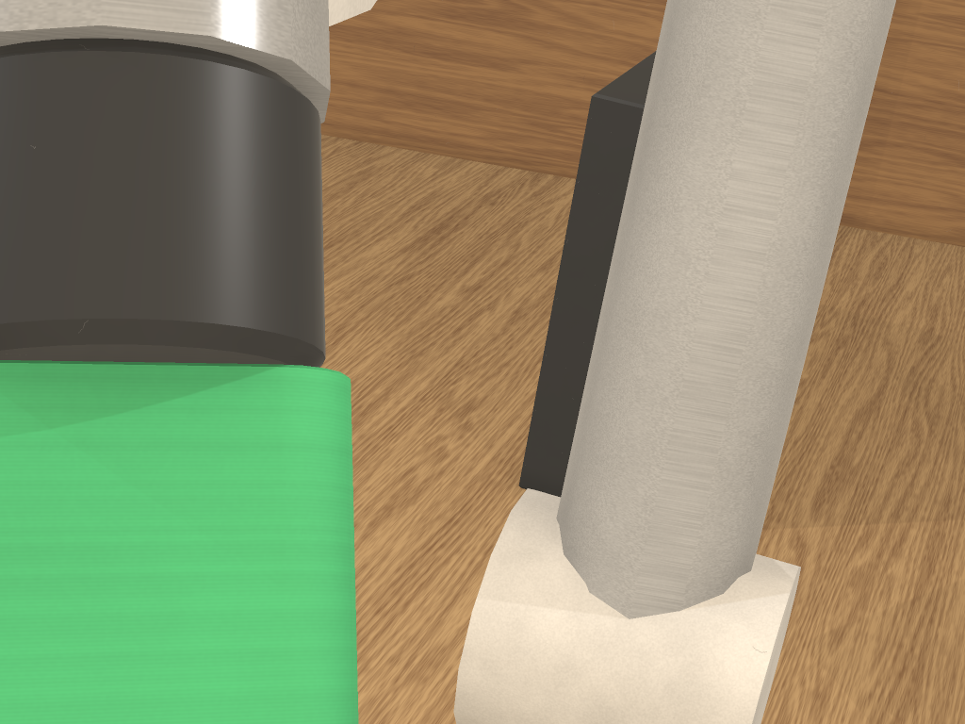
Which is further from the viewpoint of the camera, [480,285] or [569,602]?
[480,285]

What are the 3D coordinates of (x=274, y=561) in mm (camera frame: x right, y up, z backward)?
(-30, -29, -265)

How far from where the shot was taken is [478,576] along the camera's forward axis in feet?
7.918

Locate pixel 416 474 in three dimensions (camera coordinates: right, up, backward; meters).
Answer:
(-0.096, -0.163, -2.657)

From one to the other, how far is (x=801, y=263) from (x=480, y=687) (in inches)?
6.84

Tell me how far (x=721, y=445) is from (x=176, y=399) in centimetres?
32.8

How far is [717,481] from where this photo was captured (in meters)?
0.575

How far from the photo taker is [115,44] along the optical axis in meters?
0.258

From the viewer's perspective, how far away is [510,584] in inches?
23.57

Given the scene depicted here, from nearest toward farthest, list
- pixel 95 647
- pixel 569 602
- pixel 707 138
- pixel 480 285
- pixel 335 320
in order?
pixel 95 647 < pixel 707 138 < pixel 569 602 < pixel 335 320 < pixel 480 285

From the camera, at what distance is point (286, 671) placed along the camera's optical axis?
0.861ft

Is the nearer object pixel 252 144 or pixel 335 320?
pixel 252 144

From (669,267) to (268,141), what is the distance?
304 mm

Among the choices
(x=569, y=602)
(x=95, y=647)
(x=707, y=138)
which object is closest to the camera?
(x=95, y=647)

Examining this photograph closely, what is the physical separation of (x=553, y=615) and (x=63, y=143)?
0.367 meters

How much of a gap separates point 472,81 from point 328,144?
349 millimetres

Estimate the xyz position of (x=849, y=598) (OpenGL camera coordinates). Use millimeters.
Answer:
(504, -324, -2521)

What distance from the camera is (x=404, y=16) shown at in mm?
4026

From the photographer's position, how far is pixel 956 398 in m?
3.272

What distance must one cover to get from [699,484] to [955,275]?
3.491 meters

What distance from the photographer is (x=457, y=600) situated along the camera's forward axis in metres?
2.347

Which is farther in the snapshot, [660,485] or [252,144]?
[660,485]

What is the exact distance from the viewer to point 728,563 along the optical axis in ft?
1.933
